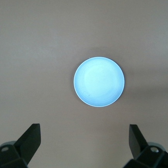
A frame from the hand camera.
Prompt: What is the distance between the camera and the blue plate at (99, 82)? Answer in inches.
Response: 23.9 inches

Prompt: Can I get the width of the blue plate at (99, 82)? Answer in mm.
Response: 201 millimeters

